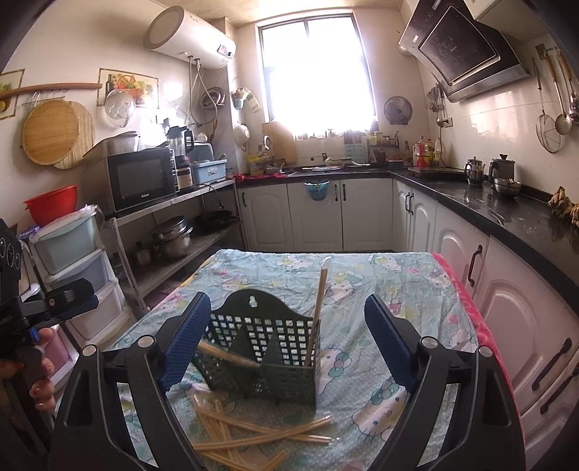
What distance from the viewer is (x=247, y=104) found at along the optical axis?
201.8 centimetres

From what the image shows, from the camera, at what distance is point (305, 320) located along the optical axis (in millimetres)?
275

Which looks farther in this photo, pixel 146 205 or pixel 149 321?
pixel 146 205

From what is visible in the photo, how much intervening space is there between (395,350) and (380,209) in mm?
1677

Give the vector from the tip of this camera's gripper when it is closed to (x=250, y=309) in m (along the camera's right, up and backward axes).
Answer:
(-0.051, -0.059, -0.157)

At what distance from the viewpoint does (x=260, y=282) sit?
59.9cm

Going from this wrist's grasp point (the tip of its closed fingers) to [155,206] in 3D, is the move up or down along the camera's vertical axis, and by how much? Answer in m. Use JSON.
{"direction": "up", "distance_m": 0.194}

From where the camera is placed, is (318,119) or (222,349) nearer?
(222,349)

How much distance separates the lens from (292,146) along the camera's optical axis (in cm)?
208.3

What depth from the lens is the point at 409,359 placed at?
2.59 inches

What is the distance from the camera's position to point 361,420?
0.21 m

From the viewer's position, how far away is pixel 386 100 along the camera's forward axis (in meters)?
1.71

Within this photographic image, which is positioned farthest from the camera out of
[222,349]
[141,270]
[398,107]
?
[398,107]

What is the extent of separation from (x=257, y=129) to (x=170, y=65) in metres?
1.14

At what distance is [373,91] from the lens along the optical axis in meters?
1.71

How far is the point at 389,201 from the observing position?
1554 millimetres

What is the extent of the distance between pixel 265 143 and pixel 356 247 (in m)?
1.18

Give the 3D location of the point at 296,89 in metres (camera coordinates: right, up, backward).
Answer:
(0.093, 1.577, -1.975)

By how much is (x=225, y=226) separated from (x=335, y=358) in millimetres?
1504

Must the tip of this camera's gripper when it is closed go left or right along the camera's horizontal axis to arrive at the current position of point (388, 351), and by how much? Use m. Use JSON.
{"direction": "right", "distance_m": 0.043}

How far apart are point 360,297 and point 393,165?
155.8cm

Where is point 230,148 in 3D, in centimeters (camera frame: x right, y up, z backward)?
(-54.1, 85.2, -194.1)

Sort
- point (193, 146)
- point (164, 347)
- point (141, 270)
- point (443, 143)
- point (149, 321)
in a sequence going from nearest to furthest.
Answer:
point (164, 347), point (149, 321), point (141, 270), point (193, 146), point (443, 143)

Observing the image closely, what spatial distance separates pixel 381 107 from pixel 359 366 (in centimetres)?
220.9

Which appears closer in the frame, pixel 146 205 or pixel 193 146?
pixel 146 205

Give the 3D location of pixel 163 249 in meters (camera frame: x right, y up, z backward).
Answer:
(-0.728, -0.065, -1.154)

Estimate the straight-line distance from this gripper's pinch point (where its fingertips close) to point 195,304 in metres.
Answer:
0.06
